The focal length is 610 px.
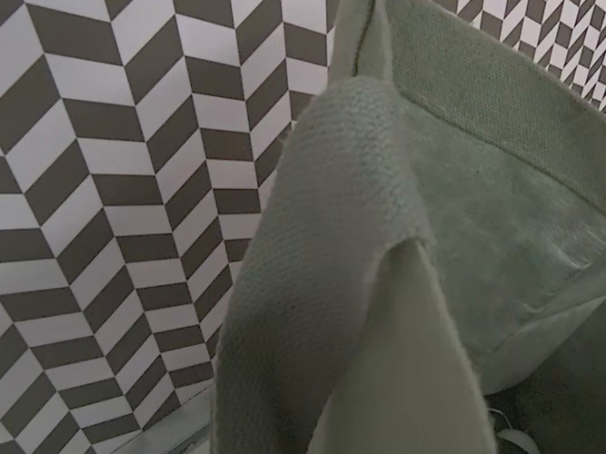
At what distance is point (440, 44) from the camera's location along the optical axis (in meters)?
0.20

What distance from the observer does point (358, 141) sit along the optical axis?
0.12 metres

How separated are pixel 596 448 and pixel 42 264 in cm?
28.5

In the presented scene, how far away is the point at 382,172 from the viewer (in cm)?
11.3

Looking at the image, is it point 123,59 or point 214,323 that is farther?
point 214,323

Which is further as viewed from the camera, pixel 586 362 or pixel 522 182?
pixel 586 362

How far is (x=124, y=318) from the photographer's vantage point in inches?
14.95

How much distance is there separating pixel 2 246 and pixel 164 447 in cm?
19.1

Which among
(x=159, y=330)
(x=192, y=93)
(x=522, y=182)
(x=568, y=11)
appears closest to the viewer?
(x=522, y=182)

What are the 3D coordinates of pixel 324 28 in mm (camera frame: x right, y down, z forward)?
(13, -100, 327)

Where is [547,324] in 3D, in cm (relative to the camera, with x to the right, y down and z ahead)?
(11.4, 4.4, 27.4)

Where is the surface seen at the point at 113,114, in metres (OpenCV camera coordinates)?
(-0.079, -0.047, 0.293)

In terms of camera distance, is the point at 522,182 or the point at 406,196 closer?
the point at 406,196

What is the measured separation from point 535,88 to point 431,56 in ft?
0.15

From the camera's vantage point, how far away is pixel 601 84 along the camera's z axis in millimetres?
580

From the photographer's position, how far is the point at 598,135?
8.42 inches

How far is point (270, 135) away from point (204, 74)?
6.2cm

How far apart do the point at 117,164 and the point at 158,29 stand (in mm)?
65

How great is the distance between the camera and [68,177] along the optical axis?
30.1 centimetres

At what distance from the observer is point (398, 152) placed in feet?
0.39

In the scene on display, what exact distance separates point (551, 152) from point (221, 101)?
0.17m

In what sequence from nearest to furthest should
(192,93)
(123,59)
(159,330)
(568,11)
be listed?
(123,59) < (192,93) < (159,330) < (568,11)

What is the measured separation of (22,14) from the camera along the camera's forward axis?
24.5 cm
